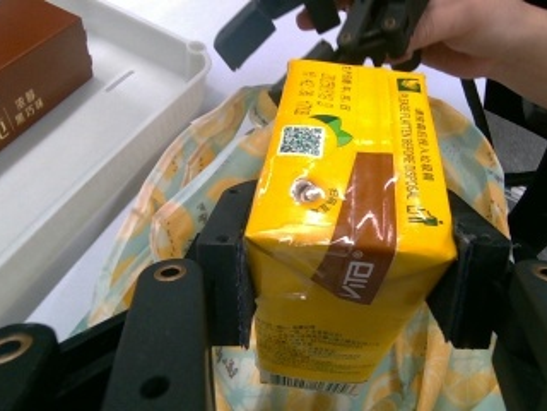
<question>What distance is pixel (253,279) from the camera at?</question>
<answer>Looking through the camera, pixel (253,279) is about 8.4 centimetres away.</answer>
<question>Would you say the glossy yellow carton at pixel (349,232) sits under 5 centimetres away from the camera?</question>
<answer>No.</answer>
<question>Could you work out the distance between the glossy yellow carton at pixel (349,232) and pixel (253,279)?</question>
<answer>The 3D distance between the glossy yellow carton at pixel (349,232) and pixel (253,279) comes to 2.5 centimetres.</answer>
